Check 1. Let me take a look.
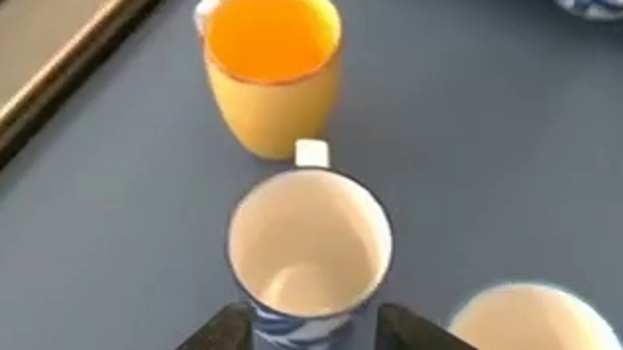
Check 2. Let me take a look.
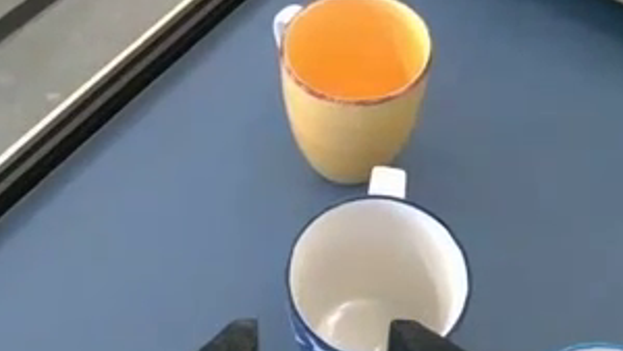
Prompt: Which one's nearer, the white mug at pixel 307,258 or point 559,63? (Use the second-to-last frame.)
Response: white mug at pixel 307,258

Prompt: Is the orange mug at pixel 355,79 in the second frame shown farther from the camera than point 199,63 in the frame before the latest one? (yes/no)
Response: no

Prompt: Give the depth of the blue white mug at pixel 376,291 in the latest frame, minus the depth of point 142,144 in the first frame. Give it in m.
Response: -0.08

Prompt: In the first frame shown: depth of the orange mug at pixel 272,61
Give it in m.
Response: 0.43

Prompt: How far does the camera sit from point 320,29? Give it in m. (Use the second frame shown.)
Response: 0.41

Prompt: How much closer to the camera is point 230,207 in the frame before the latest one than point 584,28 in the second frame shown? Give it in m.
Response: 0.09

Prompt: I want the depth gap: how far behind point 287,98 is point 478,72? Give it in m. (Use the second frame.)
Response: 0.10

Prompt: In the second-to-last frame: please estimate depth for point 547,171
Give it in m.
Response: 0.46

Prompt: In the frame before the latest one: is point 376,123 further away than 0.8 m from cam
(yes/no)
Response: no

